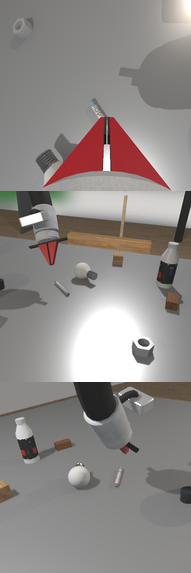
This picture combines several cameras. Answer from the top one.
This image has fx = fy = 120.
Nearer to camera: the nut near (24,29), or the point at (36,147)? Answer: the point at (36,147)
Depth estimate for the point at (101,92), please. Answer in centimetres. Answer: 21.0 centimetres
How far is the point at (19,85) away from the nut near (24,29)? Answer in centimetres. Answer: 13.5 centimetres
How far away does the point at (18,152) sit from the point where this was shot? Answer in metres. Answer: 0.262 metres
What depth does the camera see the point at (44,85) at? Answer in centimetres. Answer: 26.7 centimetres
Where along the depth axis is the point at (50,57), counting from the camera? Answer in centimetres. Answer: 27.4 centimetres
